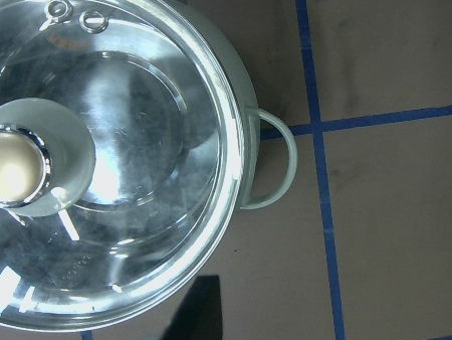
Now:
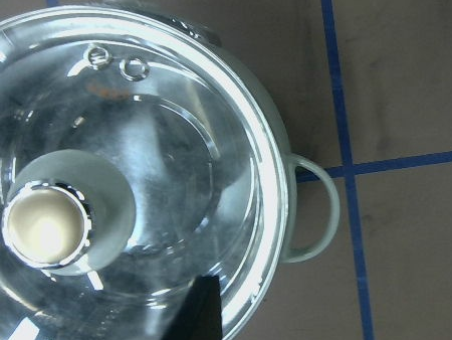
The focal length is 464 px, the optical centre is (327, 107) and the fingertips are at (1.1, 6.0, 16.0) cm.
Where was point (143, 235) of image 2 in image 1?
[113, 187]
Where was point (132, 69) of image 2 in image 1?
[91, 22]
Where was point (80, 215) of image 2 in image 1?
[39, 159]
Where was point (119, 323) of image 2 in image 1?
[85, 268]
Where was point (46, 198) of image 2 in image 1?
[8, 142]
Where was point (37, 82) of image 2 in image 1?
[5, 38]
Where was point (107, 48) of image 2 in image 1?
[68, 2]
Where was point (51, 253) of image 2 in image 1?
[14, 194]
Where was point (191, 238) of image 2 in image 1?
[160, 191]
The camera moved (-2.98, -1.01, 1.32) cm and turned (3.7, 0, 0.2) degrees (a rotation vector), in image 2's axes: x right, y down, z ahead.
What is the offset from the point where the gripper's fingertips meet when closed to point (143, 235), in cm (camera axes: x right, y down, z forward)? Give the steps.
Match in image 1: (113, 187)
Lens distortion: small
Without the rotation = (113, 187) rotated by (-3.7, 0, -0.2) degrees = (110, 219)
Shift in x = 110 − 143 = -33 px
Pixels from centre = 110 − 327 = -217 px
Depth = (focal length × move right − pixels from centre × move ahead) / shift = (464 × (-2.98) − (-217) × 1.32) / (-33) = (-1382.72 − (-286.44)) / (-33) = -1096.28 / (-33) = 33.2 cm
Right of the camera = (x − centre x) × depth / focal length = (143 − 327) × 33.2 / 464 = -13.2 cm
Down from the camera = (y − centre y) × depth / focal length = (235 − 107) × 33.2 / 464 = 9.2 cm
Offset = (right, down, depth) − fingertips = (-13.2, 9.2, 33.2) − (1.1, 6.0, 16.0) = (-14.3, 3.2, 17.2) cm
Between the fingers? no
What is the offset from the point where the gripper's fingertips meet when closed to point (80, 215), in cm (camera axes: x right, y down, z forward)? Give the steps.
Match in image 1: (39, 159)
Lens distortion: small
Without the rotation = (39, 159) rotated by (-3.7, 0, -0.2) degrees = (37, 191)
Shift in x = 37 − 80 = -43 px
Pixels from centre = 37 − 327 = -290 px
Depth = (focal length × move right − pixels from centre × move ahead) / shift = (464 × (-2.98) − (-290) × 1.32) / (-43) = (-1382.72 − (-382.8)) / (-43) = -999.92 / (-43) = 23.3 cm
Right of the camera = (x − centre x) × depth / focal length = (80 − 327) × 23.3 / 464 = -12.4 cm
Down from the camera = (y − centre y) × depth / focal length = (215 − 107) × 23.3 / 464 = 5.4 cm
Offset = (right, down, depth) − fingertips = (-12.4, 5.4, 23.3) − (1.1, 6.0, 16.0) = (-13.5, -0.6, 7.3) cm
Between the fingers? no
